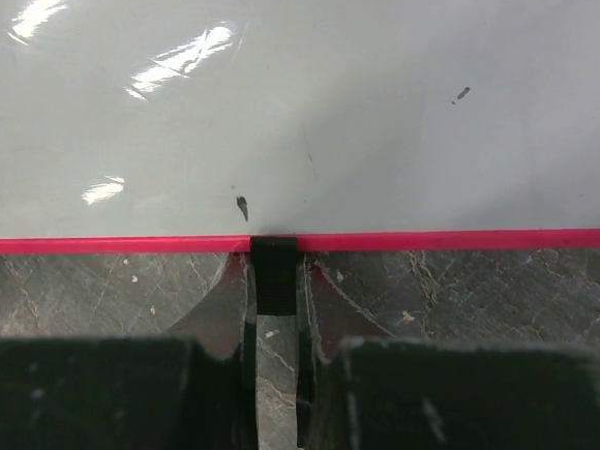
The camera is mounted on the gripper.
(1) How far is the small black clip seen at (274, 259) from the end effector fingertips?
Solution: Around 2.3 cm
